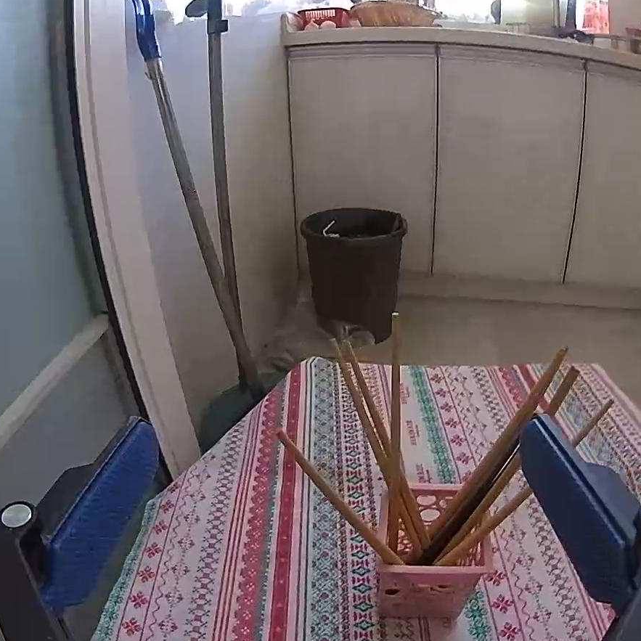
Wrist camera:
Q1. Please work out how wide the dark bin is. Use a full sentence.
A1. The dark bin measures 219 millimeters across.

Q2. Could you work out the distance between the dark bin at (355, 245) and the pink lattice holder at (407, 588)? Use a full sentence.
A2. The pink lattice holder at (407, 588) lies at a distance from the dark bin at (355, 245) of about 793 millimeters.

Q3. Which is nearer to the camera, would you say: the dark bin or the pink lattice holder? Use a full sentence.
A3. Comparing how far the dark bin and the pink lattice holder are from the camera, the nearer is the pink lattice holder.

